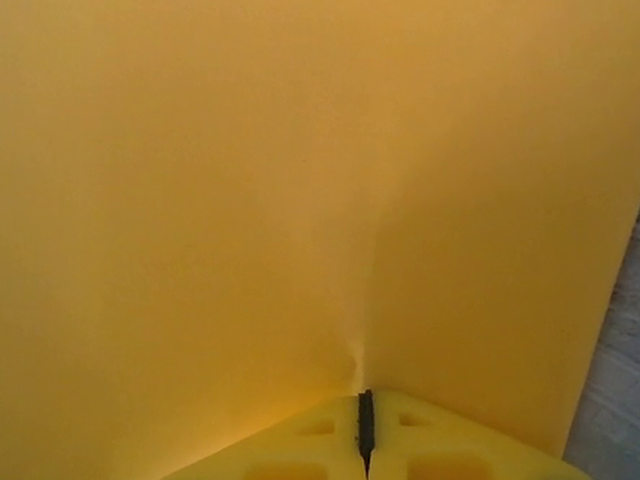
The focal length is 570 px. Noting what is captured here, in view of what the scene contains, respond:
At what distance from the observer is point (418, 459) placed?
2.82 inches

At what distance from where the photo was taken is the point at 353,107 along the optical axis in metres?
0.08

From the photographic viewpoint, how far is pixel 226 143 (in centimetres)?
9.1

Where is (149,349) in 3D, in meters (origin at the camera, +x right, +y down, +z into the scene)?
(-0.031, 0.020, 0.108)

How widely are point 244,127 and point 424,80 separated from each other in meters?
0.03

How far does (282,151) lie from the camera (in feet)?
0.28

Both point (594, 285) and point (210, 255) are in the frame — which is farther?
point (210, 255)

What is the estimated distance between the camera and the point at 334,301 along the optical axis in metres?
0.09

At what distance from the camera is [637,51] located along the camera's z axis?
53 mm

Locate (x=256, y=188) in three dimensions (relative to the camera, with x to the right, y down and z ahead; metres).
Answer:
(-0.010, -0.008, 0.091)

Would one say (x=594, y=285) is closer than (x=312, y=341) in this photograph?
Yes

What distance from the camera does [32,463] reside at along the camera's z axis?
10.1 centimetres

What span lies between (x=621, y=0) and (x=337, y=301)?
2.25 inches

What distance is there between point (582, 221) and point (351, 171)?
0.03 meters

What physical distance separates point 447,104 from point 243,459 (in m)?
0.05

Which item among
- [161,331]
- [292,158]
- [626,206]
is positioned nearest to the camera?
[626,206]

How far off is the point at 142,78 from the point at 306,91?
0.03m

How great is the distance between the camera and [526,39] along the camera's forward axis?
0.06m

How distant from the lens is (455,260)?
7.5 centimetres

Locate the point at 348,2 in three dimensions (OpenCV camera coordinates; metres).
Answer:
(0.004, -0.031, 0.071)

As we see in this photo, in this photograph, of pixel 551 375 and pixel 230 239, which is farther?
pixel 230 239

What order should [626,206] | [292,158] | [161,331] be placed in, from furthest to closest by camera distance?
[161,331] → [292,158] → [626,206]

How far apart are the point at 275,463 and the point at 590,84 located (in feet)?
0.19
